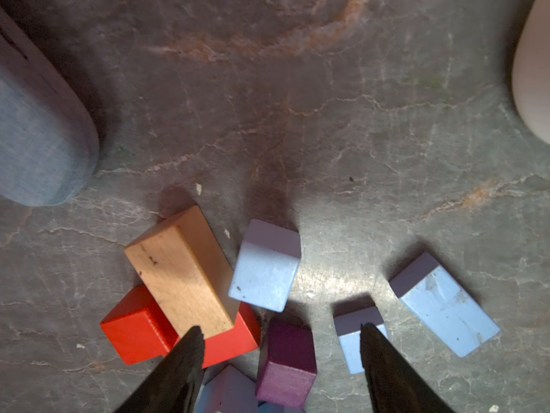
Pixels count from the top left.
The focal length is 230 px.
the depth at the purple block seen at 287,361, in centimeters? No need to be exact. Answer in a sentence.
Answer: The distance between the lens and the purple block seen at 287,361 is 13 cm.
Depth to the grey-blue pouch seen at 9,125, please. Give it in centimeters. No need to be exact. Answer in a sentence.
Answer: The distance between the lens and the grey-blue pouch seen at 9,125 is 9 cm.
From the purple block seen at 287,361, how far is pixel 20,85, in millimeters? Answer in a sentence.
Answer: The Euclidean distance from the purple block seen at 287,361 to pixel 20,85 measures 166 mm.
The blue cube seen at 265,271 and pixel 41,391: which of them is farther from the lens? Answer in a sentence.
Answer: In this photo, of the blue cube seen at 265,271 and pixel 41,391, the more distant one is pixel 41,391.
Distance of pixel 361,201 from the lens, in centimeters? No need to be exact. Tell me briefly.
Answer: The distance from the camera to pixel 361,201 is 13 cm.
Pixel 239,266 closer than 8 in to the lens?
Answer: Yes.
